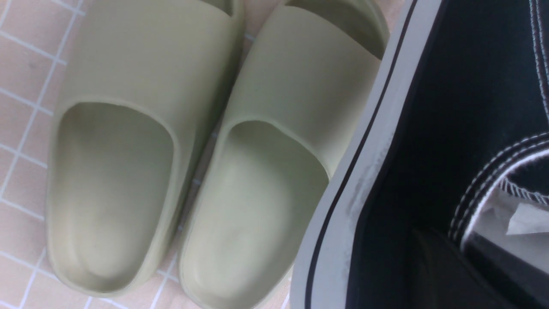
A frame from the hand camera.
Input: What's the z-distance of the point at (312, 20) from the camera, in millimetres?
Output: It's roughly 250 millimetres from the lens.
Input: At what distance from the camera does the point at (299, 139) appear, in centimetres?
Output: Estimated at 22.3 centimetres.
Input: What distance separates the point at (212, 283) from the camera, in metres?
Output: Roughly 0.297 metres from the viewpoint.
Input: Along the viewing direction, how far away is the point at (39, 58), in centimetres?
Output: Roughly 29.9 centimetres from the viewpoint.
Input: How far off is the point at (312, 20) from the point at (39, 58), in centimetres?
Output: approx 21.2 centimetres
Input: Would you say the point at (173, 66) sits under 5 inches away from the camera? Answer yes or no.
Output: No
